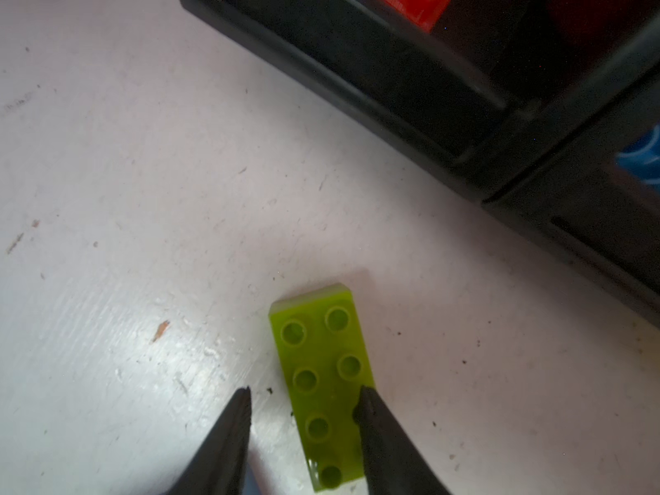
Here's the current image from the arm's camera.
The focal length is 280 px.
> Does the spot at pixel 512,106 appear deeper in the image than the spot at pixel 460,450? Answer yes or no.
no
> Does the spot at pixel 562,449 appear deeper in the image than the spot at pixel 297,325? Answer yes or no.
yes
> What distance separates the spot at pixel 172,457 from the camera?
~11.1cm
